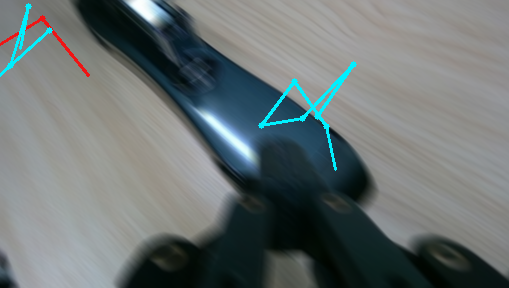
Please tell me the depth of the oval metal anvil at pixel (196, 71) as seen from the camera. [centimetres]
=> 14.7 centimeters
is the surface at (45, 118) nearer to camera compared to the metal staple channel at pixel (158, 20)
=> no
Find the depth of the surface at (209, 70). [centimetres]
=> 14.8 centimeters
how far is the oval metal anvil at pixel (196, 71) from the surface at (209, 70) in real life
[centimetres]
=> 0.7 centimeters
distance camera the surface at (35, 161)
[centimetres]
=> 15.3 centimeters
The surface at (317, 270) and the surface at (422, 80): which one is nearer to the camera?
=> the surface at (317, 270)
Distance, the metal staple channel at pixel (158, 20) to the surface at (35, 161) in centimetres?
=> 11.1 centimeters
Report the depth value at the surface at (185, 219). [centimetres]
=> 12.6 centimeters
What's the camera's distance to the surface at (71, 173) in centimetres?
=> 14.6 centimeters
